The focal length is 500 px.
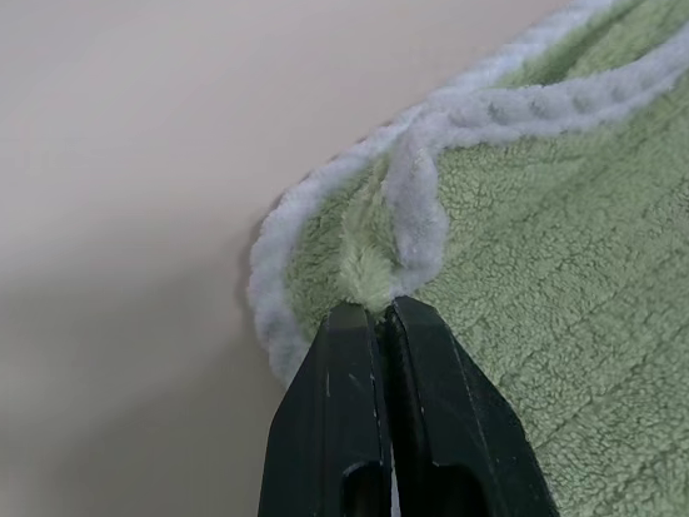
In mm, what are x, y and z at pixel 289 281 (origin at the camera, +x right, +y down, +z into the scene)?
(-12, 5, 106)

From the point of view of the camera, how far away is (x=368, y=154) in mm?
118

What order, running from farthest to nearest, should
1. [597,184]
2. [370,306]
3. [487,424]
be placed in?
[597,184] → [370,306] → [487,424]

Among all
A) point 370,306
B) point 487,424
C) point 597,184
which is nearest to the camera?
point 487,424

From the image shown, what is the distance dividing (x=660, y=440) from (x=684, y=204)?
0.06 meters

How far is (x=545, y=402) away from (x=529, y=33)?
103 mm

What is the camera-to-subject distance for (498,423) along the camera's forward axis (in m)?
0.06

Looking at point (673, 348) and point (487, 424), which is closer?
point (487, 424)

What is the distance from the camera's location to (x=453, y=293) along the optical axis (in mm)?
104

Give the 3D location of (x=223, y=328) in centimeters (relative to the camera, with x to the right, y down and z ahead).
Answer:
(-2.8, 1.6, 11.2)

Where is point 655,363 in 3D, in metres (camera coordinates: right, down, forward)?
(0.066, 0.022, 0.105)

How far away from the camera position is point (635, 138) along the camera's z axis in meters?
0.12

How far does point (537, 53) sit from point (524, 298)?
0.07 metres

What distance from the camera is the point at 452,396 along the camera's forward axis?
66 mm

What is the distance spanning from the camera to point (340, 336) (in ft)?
0.25

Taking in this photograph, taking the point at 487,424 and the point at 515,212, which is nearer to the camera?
the point at 487,424

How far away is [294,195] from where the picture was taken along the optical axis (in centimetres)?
11.5

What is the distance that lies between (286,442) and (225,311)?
0.191 ft

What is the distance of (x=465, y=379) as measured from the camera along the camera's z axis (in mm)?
68

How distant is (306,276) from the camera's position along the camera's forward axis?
0.343ft

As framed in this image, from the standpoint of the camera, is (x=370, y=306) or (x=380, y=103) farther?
(x=380, y=103)
